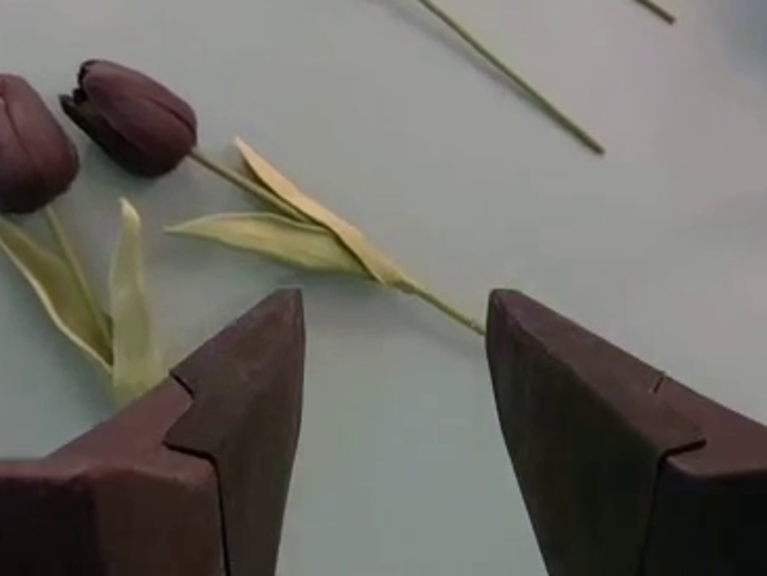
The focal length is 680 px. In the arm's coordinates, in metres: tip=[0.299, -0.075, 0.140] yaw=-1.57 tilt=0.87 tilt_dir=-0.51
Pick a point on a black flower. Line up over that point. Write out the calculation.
Black flower: at (9, 137)
Going straight down, the gripper lands at: (152, 405)
Error right in the image ≈ -0.059 m
Error up in the image ≈ 0.074 m
Image right, in the arm's axes = (cos(yaw), sin(yaw)) = (cos(-1.57), sin(-1.57)) = (0.001, -1.000)
Image up, in the arm's axes = (-sin(yaw), cos(yaw)) = (1.000, 0.001)
Move = error right × image right + error up × image up = -0.059 × (0.001, -1.000) + 0.074 × (1.000, 0.001) = (0.074, 0.059) m
Target = tip + move = (0.299, -0.075) + (0.074, 0.059) = (0.373, -0.016) m
Length of the move = √(0.074² + 0.059²) = 0.095 m
Lined up already (within 0.02 m)? 0.095 ≥ 0.02, so no
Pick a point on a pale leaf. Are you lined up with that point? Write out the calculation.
Pale leaf: at (47, 273)
Going straight down, the gripper lands at: (152, 405)
Error right in the image ≈ -0.040 m
Error up in the image ≈ 0.039 m
Image right, in the arm's axes = (cos(yaw), sin(yaw)) = (cos(-1.57), sin(-1.57)) = (0.001, -1.000)
Image up, in the arm's axes = (-sin(yaw), cos(yaw)) = (1.000, 0.001)
Move = error right × image right + error up × image up = -0.040 × (0.001, -1.000) + 0.039 × (1.000, 0.001) = (0.039, 0.040) m
Target = tip + move = (0.299, -0.075) + (0.039, 0.040) = (0.338, -0.035) m
Length of the move = √(0.039² + 0.040²) = 0.056 m
Lined up (within 0.02 m)? 0.056 ≥ 0.02, so no
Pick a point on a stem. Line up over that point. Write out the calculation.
Stem: at (577, 130)
Going straight down, the gripper lands at: (152, 405)
Error right in the image ≈ 0.221 m
Error up in the image ≈ 0.158 m
Image right, in the arm's axes = (cos(yaw), sin(yaw)) = (cos(-1.57), sin(-1.57)) = (0.001, -1.000)
Image up, in the arm's axes = (-sin(yaw), cos(yaw)) = (1.000, 0.001)
Move = error right × image right + error up × image up = 0.221 × (0.001, -1.000) + 0.158 × (1.000, 0.001) = (0.158, -0.221) m
Target = tip + move = (0.299, -0.075) + (0.158, -0.221) = (0.457, -0.296) m
Length of the move = √(0.158² + (-0.221)²) = 0.272 m
Lined up already (within 0.02 m)? 0.272 ≥ 0.02, so no
